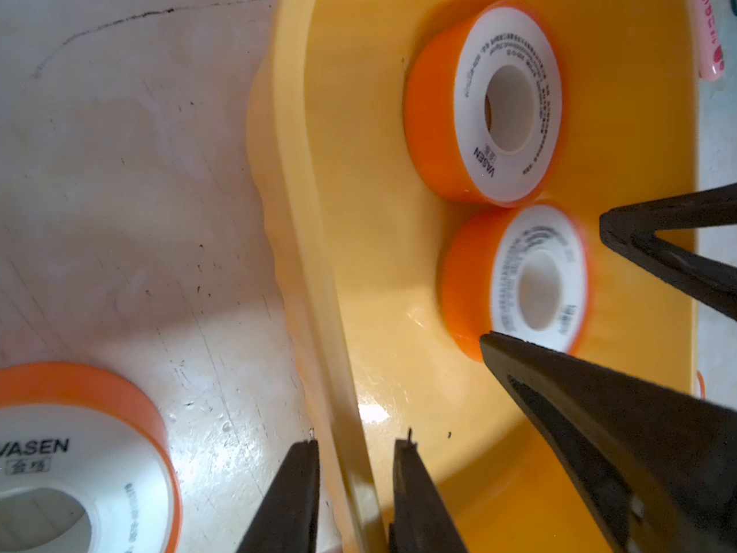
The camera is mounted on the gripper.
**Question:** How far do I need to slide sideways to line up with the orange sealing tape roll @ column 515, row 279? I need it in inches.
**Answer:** Probably 2.7 inches to the right.

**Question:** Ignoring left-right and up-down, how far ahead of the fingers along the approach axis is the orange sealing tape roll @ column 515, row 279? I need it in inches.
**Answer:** Still 2.8 inches.

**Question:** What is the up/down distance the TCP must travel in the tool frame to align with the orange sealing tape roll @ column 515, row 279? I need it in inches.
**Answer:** 0.3 inches up relative to the gripper axis.

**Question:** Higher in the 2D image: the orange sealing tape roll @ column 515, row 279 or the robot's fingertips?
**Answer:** The orange sealing tape roll @ column 515, row 279 is higher in the 2D image.

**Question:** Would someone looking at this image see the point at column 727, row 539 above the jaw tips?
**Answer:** No.

